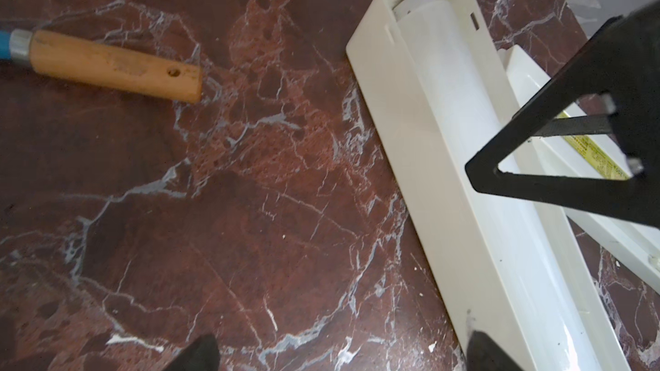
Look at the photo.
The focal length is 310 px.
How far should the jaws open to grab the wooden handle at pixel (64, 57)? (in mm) 21 mm
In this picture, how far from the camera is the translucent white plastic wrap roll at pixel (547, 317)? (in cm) Somewhere near 20.3 cm.
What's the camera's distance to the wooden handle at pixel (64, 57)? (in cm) 16.0 cm, roughly.
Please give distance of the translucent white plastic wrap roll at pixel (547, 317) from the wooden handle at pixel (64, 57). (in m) It's about 0.320 m.
